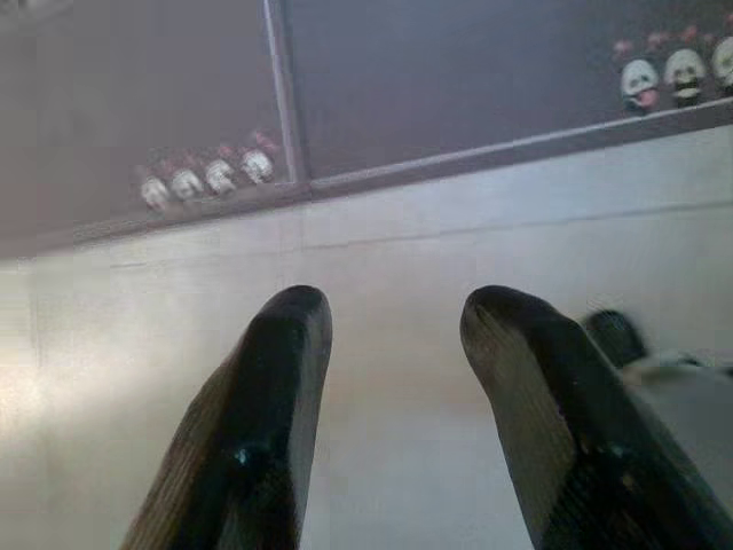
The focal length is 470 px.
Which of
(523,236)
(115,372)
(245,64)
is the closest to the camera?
(523,236)

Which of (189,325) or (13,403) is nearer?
(189,325)

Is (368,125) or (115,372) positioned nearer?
(368,125)

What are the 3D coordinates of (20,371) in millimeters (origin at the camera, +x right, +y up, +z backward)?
(-683, -190, -902)

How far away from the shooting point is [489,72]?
1.952 ft

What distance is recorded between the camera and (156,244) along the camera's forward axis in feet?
2.540

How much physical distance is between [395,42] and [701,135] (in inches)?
15.43

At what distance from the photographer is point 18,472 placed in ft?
2.979

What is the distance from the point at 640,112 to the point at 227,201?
0.574m

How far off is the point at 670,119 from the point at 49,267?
1015 millimetres

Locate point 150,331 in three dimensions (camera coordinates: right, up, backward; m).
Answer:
(-0.375, -0.098, -0.792)

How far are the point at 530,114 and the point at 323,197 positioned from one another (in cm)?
29.9

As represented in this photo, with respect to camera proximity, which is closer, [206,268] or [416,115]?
[416,115]

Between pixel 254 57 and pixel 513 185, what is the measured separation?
423 mm

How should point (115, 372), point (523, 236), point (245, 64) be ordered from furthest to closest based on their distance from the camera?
point (115, 372) > point (245, 64) > point (523, 236)

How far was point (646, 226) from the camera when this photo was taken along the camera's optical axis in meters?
0.557

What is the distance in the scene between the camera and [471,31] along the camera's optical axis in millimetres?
598

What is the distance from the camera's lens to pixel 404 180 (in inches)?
25.06

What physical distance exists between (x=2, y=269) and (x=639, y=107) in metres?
1.111

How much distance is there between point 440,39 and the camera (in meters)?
0.610

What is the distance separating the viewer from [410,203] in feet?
2.091

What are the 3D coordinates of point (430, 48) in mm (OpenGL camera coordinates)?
(79, 300, -615)

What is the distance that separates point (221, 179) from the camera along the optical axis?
720mm
